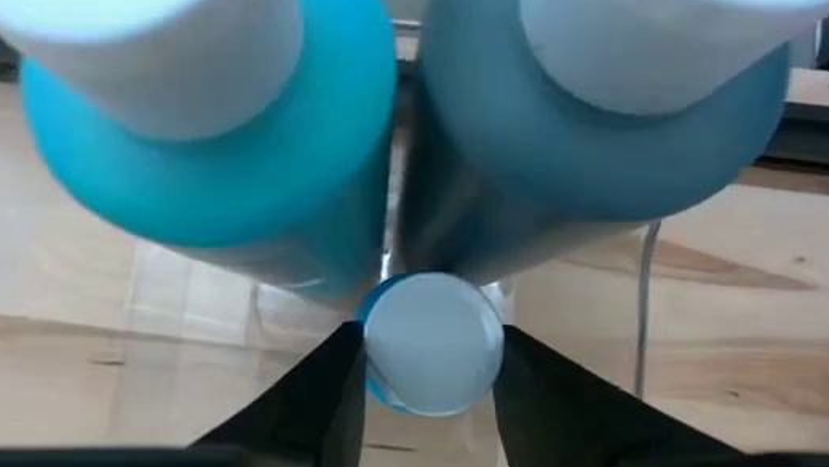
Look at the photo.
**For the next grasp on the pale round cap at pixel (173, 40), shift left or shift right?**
For the pale round cap at pixel (173, 40), it's left.

